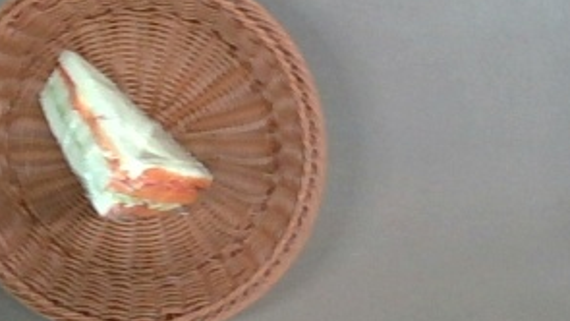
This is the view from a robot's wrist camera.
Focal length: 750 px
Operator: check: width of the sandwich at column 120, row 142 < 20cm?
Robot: yep
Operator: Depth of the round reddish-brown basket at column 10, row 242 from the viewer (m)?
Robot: approx. 0.599m
